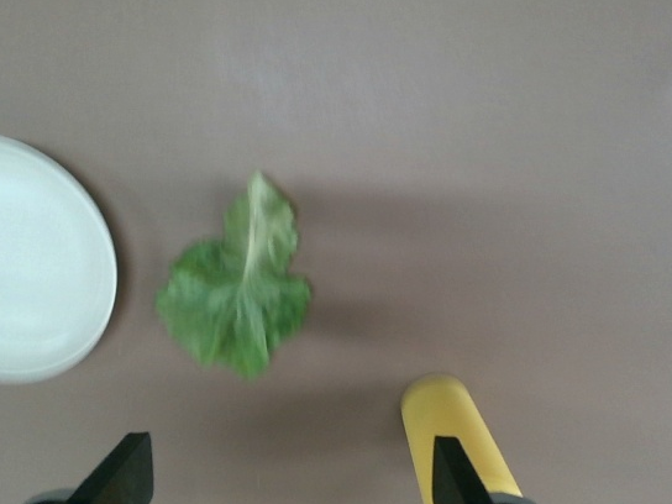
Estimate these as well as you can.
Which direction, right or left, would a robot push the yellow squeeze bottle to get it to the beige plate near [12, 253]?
left
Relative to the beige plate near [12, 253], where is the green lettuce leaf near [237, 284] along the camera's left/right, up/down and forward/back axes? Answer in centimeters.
right 18.4 centimetres, then down 2.6 centimetres, then forward 1.0 centimetres
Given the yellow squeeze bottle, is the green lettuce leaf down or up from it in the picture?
up
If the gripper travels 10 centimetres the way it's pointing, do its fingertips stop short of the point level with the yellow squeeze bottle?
yes
